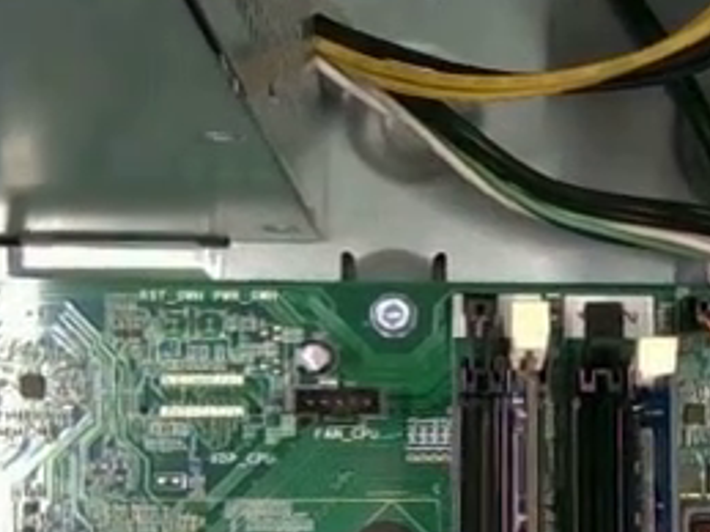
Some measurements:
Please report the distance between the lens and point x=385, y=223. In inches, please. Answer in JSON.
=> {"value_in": 8.3}
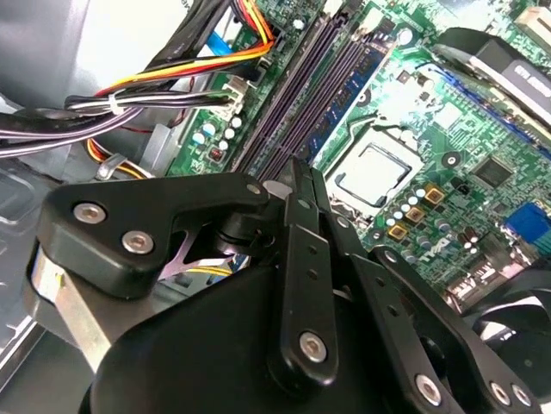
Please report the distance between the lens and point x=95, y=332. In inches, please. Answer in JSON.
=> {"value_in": 2.6}
